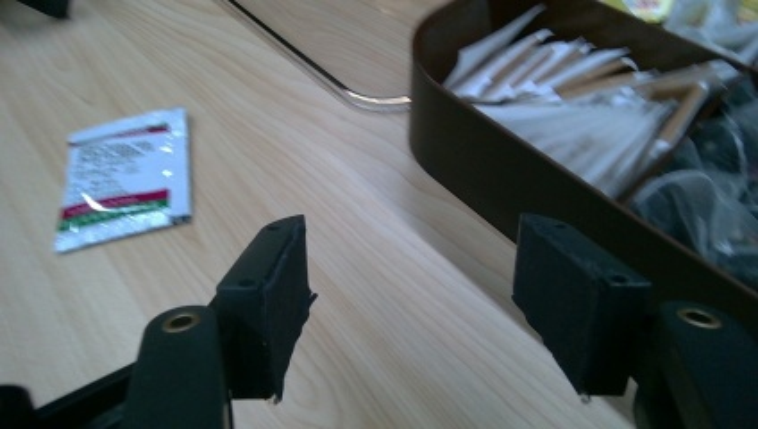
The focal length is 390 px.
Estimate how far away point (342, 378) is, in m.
0.167
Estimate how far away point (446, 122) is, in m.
0.180
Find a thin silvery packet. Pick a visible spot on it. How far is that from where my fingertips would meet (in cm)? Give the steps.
Where the fingertips would meet: pixel (409, 237), depth ≈ 11.2 cm
Thin silvery packet: pixel (127, 193), depth ≈ 21.5 cm
Forward = object depth − fingertip depth = 21.5 − 11.2 = 10.3 cm
Right of the fingertips ≈ -14.8 cm
Down from the fingertips ≈ -1.8 cm
Total distance = √(forward² + right² + down²) = √(10.3² + (-14.8)² + (-1.8)²) = 18.1 cm
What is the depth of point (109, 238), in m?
0.204
